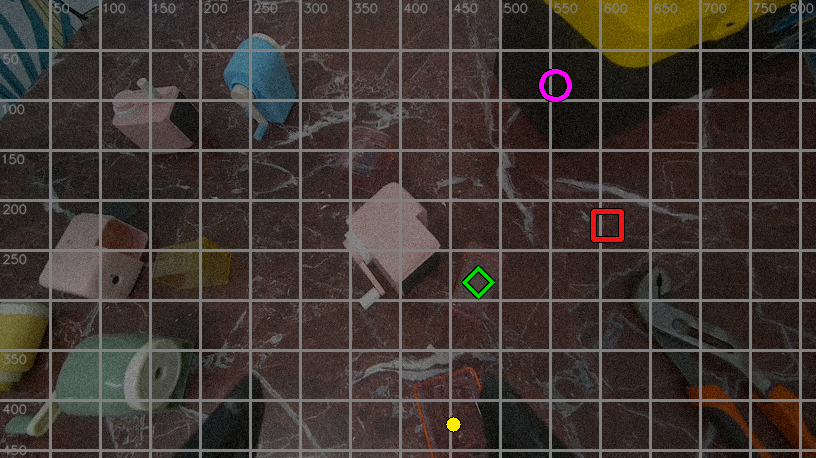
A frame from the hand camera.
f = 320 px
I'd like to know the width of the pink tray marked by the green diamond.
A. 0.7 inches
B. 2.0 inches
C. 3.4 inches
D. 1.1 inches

D. 1.1 inches

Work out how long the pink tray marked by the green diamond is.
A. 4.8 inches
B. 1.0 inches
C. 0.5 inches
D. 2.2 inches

D. 2.2 inches

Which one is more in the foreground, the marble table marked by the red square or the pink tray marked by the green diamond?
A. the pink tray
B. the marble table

A. the pink tray

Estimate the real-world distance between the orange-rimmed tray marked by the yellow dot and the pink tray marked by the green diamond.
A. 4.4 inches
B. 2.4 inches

A. 4.4 inches

